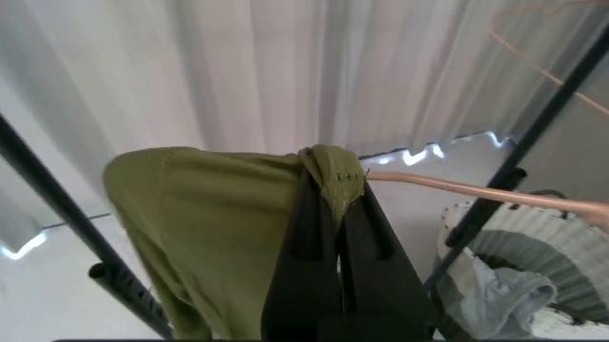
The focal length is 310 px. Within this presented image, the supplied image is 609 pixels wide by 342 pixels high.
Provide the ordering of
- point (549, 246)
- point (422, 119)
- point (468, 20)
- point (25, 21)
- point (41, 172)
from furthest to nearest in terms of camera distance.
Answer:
point (422, 119) > point (468, 20) > point (549, 246) > point (25, 21) > point (41, 172)

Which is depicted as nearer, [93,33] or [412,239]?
[93,33]

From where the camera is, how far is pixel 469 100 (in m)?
1.485

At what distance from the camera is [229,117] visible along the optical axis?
1198 millimetres

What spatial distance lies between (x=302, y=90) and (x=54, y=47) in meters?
0.766

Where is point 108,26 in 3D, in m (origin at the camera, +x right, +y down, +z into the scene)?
(-0.529, -0.409, 0.848)

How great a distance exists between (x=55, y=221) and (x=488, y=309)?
159.6cm

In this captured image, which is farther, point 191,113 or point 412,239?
point 412,239

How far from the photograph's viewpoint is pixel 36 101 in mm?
864

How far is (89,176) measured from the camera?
1084 millimetres

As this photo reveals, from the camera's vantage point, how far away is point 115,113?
3.479ft

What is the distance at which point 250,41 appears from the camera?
0.995 meters

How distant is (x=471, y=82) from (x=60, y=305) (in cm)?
194.2

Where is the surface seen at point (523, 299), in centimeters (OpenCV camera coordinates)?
(49.5, 28.1, 66.9)

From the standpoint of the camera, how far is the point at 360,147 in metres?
1.557

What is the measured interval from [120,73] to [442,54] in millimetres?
1212

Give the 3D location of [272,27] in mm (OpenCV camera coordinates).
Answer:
(-87, -469, 985)

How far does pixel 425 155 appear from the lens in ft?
5.487

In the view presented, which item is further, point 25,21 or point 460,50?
point 460,50

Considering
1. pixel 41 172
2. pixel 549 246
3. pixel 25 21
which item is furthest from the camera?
pixel 549 246

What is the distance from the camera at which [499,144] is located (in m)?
1.754

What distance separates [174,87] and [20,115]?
1.424 feet

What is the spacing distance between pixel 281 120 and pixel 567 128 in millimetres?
1259
